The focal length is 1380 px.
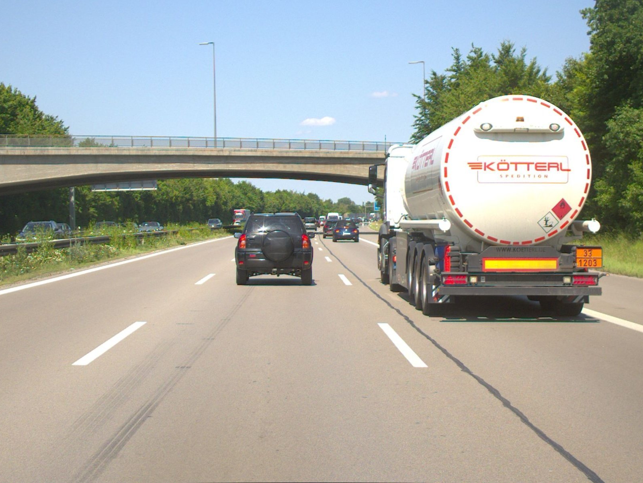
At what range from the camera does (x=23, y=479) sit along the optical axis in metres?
8.02

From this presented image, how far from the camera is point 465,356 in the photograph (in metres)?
15.3

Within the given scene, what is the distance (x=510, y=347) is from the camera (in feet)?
54.5

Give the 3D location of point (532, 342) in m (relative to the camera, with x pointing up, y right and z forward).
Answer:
(-1.25, 2.64, 17.26)

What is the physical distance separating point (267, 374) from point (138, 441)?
403 cm

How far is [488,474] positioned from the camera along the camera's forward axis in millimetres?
8260

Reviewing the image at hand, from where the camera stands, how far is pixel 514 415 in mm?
10827

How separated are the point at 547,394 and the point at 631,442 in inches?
95.6

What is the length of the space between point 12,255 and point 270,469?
3095 centimetres

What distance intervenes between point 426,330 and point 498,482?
10.8 metres

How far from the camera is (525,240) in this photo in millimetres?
19802

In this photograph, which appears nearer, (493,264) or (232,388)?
(232,388)

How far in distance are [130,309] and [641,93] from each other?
41.0 meters

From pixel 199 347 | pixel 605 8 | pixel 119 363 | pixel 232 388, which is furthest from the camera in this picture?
pixel 605 8

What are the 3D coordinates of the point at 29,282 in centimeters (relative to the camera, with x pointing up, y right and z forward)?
(-90, -642, 3024)

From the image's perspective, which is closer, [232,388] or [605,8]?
[232,388]

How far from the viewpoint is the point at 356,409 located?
434 inches

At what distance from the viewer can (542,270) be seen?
19.3 meters

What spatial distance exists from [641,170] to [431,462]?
49.3 meters

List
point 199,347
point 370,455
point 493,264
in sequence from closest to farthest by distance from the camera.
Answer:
point 370,455, point 199,347, point 493,264

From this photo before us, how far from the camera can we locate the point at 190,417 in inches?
412

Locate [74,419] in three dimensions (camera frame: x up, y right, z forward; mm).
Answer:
(-1320, -1842, 10267)

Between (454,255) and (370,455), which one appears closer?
(370,455)
